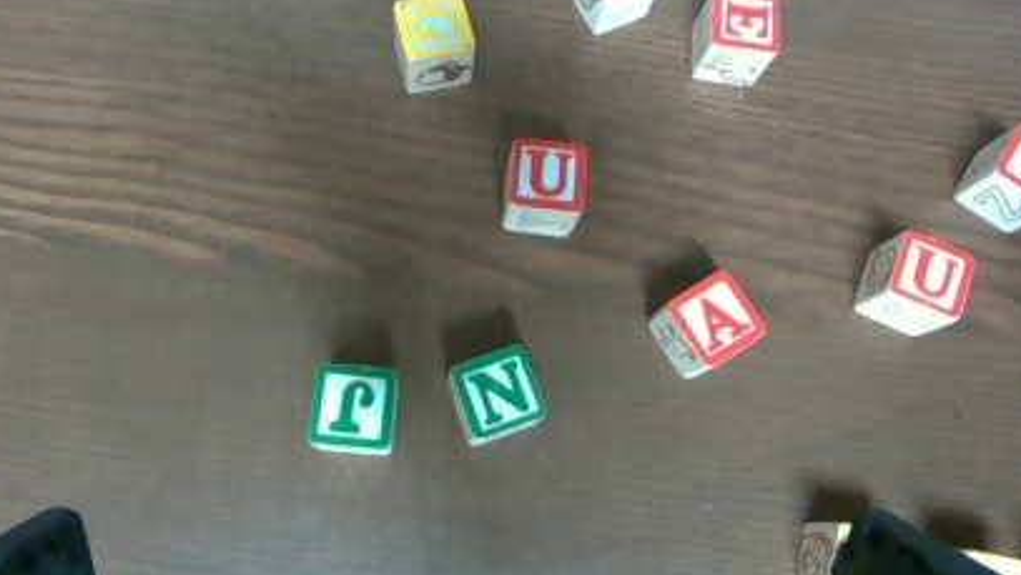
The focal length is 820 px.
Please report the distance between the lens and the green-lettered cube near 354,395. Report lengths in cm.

30 cm or so.

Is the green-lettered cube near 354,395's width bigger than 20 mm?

Yes

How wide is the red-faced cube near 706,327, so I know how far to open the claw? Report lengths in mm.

About 39 mm across.

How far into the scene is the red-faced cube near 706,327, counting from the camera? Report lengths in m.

The camera is 0.32 m from the red-faced cube near 706,327.

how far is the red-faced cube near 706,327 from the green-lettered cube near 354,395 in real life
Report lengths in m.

About 0.14 m.

